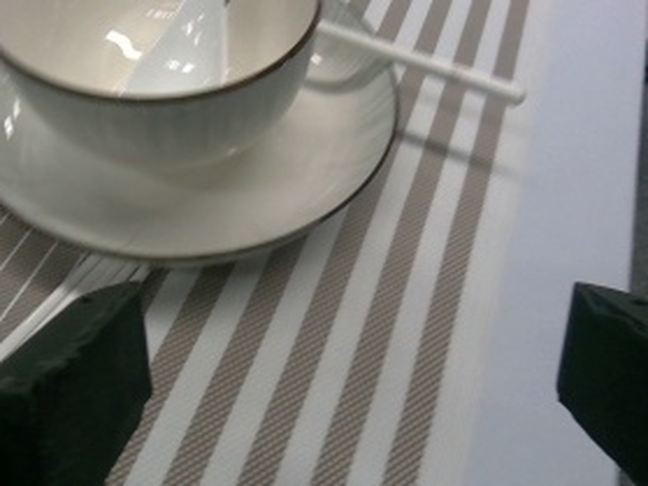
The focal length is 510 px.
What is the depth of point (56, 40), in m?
0.194
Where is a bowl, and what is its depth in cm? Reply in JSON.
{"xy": [159, 77], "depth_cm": 20.3}
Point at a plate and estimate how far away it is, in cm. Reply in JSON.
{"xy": [217, 212], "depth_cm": 20.6}
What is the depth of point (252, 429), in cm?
17.5
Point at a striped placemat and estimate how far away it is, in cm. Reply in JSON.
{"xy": [293, 459], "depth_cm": 17.1}
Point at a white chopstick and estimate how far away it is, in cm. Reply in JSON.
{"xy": [481, 82], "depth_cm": 21.4}
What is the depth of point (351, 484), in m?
0.169
